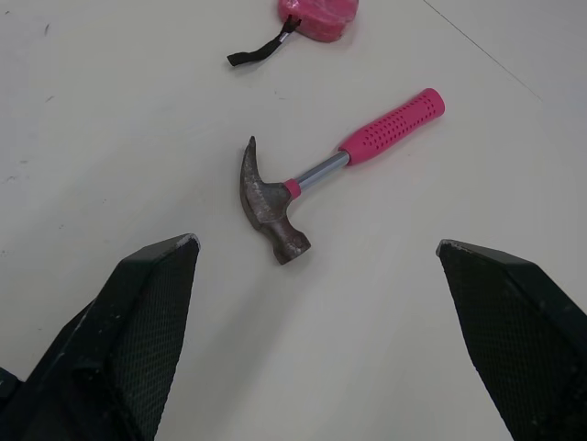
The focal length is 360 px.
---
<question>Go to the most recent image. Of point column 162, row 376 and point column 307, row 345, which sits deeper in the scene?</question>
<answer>point column 307, row 345</answer>
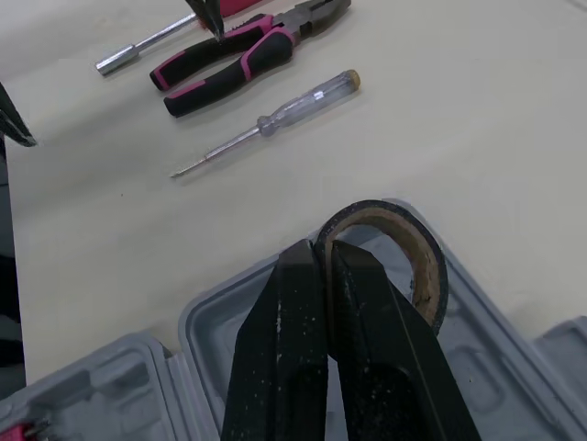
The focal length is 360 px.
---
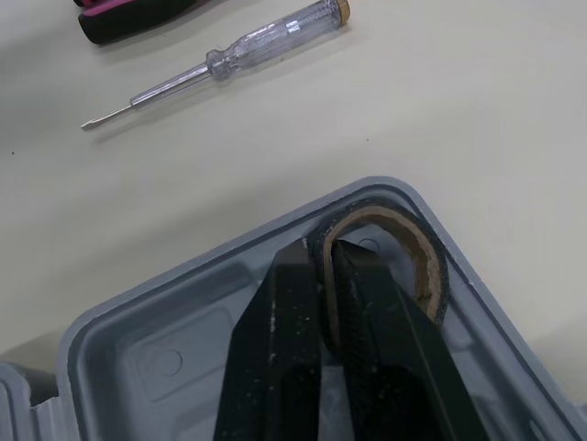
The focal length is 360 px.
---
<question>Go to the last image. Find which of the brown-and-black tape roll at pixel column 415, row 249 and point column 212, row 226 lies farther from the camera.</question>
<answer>point column 212, row 226</answer>
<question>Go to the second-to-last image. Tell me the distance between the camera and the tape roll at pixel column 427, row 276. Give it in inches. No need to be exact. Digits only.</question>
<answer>3</answer>
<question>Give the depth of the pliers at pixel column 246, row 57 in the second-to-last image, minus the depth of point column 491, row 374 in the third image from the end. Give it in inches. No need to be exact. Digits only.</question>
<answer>6</answer>
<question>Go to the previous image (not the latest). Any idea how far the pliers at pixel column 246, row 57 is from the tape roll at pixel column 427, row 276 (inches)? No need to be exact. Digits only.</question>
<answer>8</answer>
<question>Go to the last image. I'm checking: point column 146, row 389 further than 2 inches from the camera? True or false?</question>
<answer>true</answer>
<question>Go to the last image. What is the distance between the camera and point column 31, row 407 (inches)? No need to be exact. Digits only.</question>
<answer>4</answer>
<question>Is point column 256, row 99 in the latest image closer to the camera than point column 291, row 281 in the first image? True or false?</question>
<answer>true</answer>
